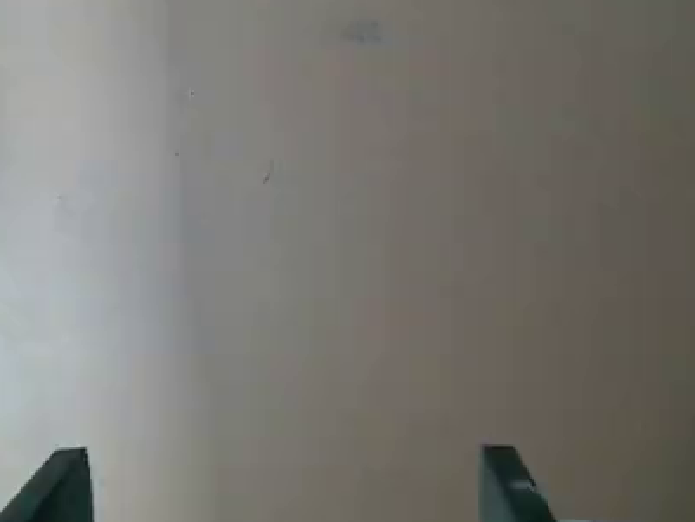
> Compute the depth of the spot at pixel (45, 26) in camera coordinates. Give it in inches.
22.8
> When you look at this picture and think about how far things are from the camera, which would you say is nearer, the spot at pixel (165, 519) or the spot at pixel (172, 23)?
spot at pixel (172, 23)
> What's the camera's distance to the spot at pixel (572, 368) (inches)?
25.6
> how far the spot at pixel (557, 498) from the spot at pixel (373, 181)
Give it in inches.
14.2
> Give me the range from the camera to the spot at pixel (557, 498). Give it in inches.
26.6
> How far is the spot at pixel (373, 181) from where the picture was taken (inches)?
24.1
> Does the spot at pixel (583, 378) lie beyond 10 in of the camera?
yes
